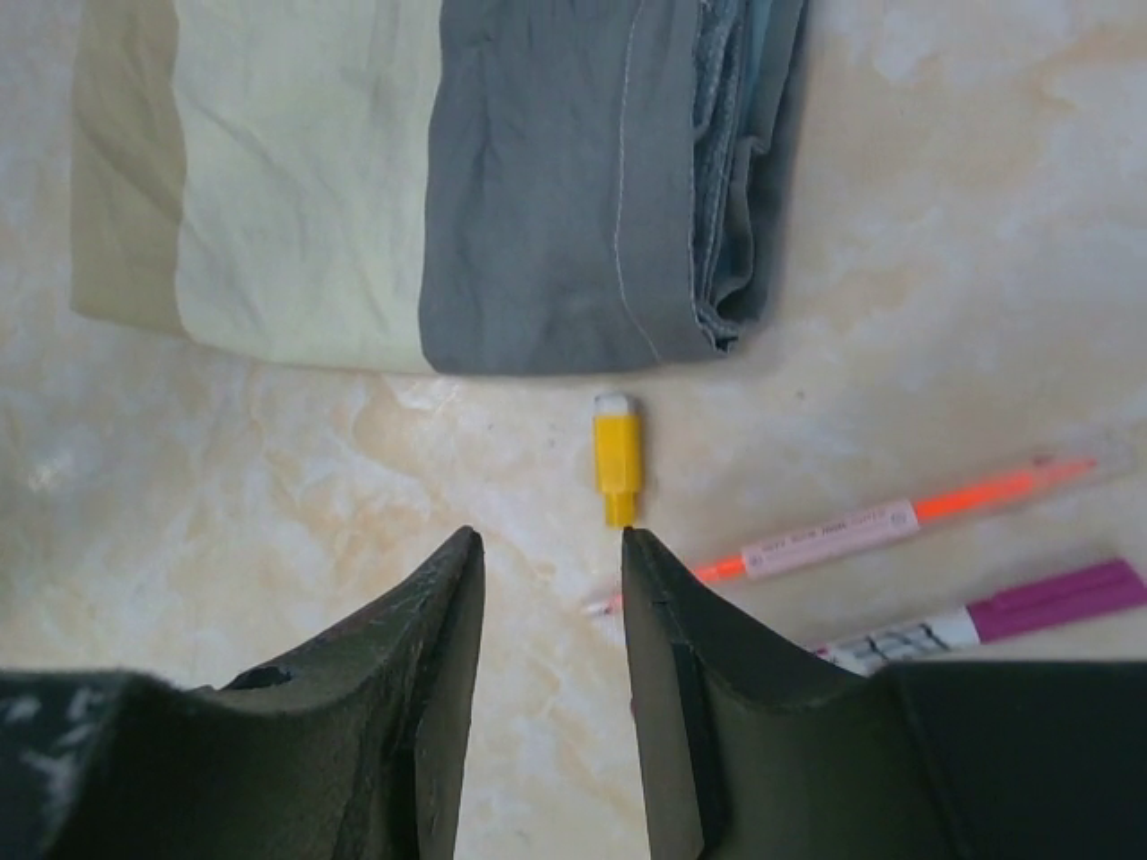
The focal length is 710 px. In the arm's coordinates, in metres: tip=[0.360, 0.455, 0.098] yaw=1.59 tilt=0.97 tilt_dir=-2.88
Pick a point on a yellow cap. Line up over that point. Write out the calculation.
Yellow cap: pixel (615, 459)
Spot straight below the gripper: (639, 512)
Offset right in the image ≈ -0.005 m
Offset up in the image ≈ 0.017 m
Image right, in the arm's axes = (cos(yaw), sin(yaw)) = (cos(1.59), sin(1.59)) = (-0.019, 1.000)
Image up, in the arm's axes = (-sin(yaw), cos(yaw)) = (-1.000, -0.019)
Move = offset right · image right + offset up · image up = -0.005 · (-0.019, 1.000) + 0.017 · (-1.000, -0.019) = (-0.017, -0.005) m
New position = tip + move = (0.360, 0.455) + (-0.017, -0.005) = (0.343, 0.450) m
Length of the move = √((-0.017)² + (-0.005)²) = 0.018 m
Already lined up (within 0.02 m)? 0.018 < 0.02, so yes
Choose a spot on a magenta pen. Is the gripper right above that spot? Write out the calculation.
Magenta pen: pixel (1047, 597)
Spot straight below the gripper: (639, 512)
Offset right in the image ≈ 0.109 m
Offset up in the image ≈ -0.018 m
Image right, in the arm's axes = (cos(yaw), sin(yaw)) = (cos(1.59), sin(1.59)) = (-0.019, 1.000)
Image up, in the arm's axes = (-sin(yaw), cos(yaw)) = (-1.000, -0.019)
Move = offset right · image right + offset up · image up = 0.109 · (-0.019, 1.000) + (-0.018) · (-1.000, -0.019) = (0.016, 0.109) m
New position = tip + move = (0.360, 0.455) + (0.016, 0.109) = (0.376, 0.564) m
Length of the move = √(0.016² + 0.109²) = 0.110 m
Lined up (within 0.02 m)? 0.110 ≥ 0.02, so no
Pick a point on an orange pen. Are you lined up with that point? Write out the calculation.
Orange pen: pixel (843, 531)
Spot straight below the gripper: (639, 512)
Offset right in the image ≈ 0.060 m
Offset up in the image ≈ -0.003 m
Image right, in the arm's axes = (cos(yaw), sin(yaw)) = (cos(1.59), sin(1.59)) = (-0.019, 1.000)
Image up, in the arm's axes = (-sin(yaw), cos(yaw)) = (-1.000, -0.019)
Move = offset right · image right + offset up · image up = 0.060 · (-0.019, 1.000) + (-0.003) · (-1.000, -0.019) = (0.002, 0.060) m
New position = tip + move = (0.360, 0.455) + (0.002, 0.060) = (0.362, 0.515) m
Length of the move = √(0.002² + 0.060²) = 0.060 m
Lined up (within 0.02 m)? 0.060 ≥ 0.02, so no
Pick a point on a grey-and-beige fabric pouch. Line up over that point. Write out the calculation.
Grey-and-beige fabric pouch: pixel (448, 180)
Spot straight below the gripper: (639, 512)
Offset right in the image ≈ -0.055 m
Offset up in the image ≈ 0.104 m
Image right, in the arm's axes = (cos(yaw), sin(yaw)) = (cos(1.59), sin(1.59)) = (-0.019, 1.000)
Image up, in the arm's axes = (-sin(yaw), cos(yaw)) = (-1.000, -0.019)
Move = offset right · image right + offset up · image up = -0.055 · (-0.019, 1.000) + 0.104 · (-1.000, -0.019) = (-0.103, -0.057) m
New position = tip + move = (0.360, 0.455) + (-0.103, -0.057) = (0.257, 0.398) m
Length of the move = √((-0.103)² + (-0.057)²) = 0.118 m
Already lined up (within 0.02 m)? 0.118 ≥ 0.02, so no
